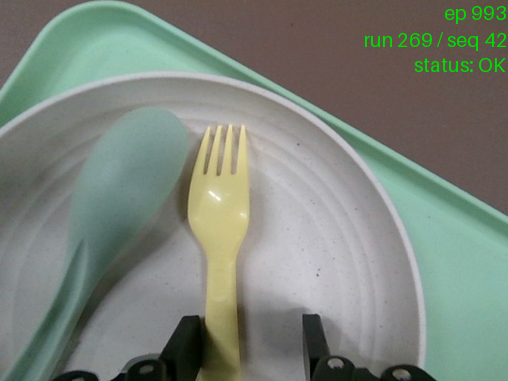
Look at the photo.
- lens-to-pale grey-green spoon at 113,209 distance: 143 mm
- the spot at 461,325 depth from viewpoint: 161 mm
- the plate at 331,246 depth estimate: 163 mm
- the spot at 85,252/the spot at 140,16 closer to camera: The spot at 85,252
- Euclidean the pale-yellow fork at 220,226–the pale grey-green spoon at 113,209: 42 mm
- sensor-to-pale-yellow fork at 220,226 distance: 154 mm
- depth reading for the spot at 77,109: 150 mm
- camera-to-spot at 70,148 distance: 157 mm
